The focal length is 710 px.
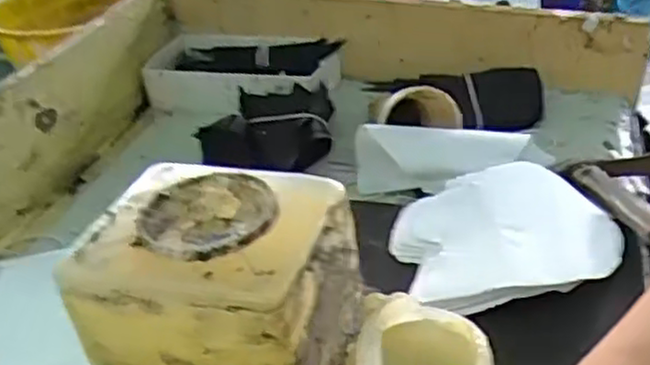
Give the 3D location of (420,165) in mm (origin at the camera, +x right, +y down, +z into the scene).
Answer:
(81, -14, 600)

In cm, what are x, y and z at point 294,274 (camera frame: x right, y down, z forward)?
(-1.3, 4.2, 32.8)

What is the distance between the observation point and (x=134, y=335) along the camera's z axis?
1.156 ft

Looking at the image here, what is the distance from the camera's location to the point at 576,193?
53.7cm

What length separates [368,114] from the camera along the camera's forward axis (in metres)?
0.712

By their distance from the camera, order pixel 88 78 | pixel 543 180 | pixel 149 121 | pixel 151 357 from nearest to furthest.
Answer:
pixel 151 357, pixel 543 180, pixel 88 78, pixel 149 121

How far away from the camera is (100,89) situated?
0.751 metres

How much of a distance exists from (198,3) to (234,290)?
0.591 metres

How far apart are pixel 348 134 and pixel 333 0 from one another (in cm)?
18.7

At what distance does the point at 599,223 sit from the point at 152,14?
54.1 cm

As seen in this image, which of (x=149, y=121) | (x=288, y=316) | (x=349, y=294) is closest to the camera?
(x=288, y=316)

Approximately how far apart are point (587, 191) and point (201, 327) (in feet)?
1.160

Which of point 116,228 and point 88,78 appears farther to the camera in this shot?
point 88,78

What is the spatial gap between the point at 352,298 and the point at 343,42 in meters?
0.478

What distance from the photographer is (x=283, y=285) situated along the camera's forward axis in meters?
0.324

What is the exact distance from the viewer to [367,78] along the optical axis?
0.858 meters

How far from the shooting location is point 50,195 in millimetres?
698

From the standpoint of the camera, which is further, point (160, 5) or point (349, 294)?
point (160, 5)

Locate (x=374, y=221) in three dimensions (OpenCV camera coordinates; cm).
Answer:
(3.9, 3.1, 55.6)

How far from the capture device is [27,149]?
0.668m

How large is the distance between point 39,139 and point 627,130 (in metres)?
0.553

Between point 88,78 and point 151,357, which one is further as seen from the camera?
point 88,78

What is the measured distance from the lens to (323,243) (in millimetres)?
358
